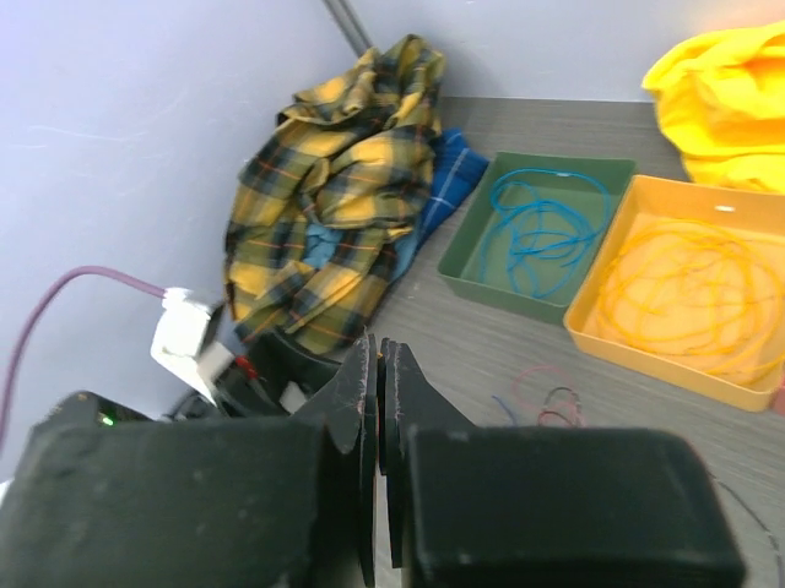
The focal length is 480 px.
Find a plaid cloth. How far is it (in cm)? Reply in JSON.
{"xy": [345, 164], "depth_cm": 65.9}
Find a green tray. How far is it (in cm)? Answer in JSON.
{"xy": [459, 266], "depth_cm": 64.5}
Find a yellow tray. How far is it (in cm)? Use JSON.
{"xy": [751, 214], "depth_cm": 48.2}
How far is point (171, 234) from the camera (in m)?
0.727
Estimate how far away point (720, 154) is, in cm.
51.8
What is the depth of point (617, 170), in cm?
56.4
